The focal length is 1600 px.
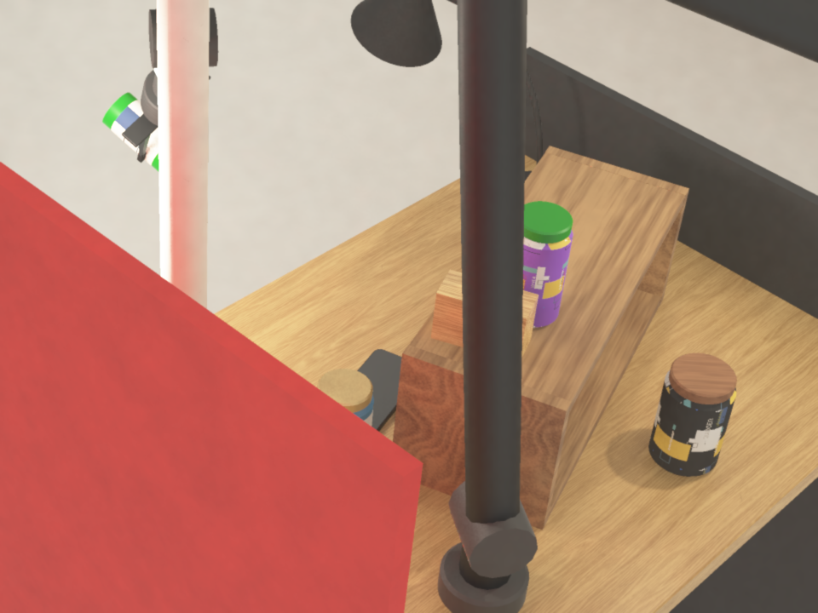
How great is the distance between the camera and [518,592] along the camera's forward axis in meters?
1.691

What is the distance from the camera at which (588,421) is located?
1.935 meters

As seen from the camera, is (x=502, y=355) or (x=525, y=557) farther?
(x=525, y=557)

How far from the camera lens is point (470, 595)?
1681 mm

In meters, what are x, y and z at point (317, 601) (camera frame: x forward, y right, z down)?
(1.261, -0.072, 0.232)

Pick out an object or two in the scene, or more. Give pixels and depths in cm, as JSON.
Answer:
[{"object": "jar", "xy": [693, 415], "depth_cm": 183.1}]

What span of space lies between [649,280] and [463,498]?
1.921ft

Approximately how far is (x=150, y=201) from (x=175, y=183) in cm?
181.3

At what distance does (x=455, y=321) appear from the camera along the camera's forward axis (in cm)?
174.7

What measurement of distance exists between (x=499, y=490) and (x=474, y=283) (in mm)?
265

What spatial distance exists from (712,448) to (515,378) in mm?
454

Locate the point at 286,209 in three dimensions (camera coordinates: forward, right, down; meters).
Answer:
(3.424, -0.261, -0.208)

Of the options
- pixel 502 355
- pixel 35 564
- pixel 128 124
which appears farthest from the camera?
pixel 128 124

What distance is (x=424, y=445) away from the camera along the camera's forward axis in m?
1.813

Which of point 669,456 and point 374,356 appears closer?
point 669,456

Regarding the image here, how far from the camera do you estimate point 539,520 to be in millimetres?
1805

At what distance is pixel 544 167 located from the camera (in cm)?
205.8

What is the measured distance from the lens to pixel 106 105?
368.1 cm
